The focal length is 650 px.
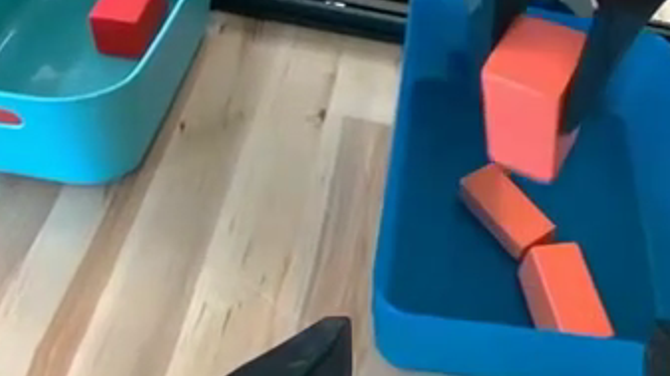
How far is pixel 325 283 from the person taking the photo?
357 mm

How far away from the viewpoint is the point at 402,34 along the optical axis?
49.1 centimetres

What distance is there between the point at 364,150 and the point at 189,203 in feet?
0.370

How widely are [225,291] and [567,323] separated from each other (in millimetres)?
180

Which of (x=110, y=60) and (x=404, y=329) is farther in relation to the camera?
(x=110, y=60)

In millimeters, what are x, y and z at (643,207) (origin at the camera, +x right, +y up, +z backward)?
(204, -12, -400)

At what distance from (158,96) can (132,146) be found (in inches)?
1.29

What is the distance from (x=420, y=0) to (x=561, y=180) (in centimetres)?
14.9

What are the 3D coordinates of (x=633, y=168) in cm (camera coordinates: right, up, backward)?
(20.8, 1.5, -42.4)

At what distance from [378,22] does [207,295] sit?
0.248 m

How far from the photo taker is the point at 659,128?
40.5 cm

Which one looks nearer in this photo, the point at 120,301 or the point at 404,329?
the point at 404,329

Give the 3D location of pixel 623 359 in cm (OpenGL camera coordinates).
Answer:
(13.5, -8.0, -28.0)

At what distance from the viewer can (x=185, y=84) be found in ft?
1.486

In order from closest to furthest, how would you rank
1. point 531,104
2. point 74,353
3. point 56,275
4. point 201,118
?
point 531,104 → point 74,353 → point 56,275 → point 201,118

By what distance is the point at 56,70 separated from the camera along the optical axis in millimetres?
450

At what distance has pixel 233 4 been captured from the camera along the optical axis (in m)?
0.503

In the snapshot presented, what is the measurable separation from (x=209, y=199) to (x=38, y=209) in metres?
0.088

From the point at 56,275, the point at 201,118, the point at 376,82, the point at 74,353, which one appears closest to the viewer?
the point at 74,353

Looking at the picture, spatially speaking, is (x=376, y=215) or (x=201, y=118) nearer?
(x=376, y=215)

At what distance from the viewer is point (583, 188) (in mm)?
411

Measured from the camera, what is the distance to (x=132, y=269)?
35.9cm

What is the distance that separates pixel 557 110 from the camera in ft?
0.688
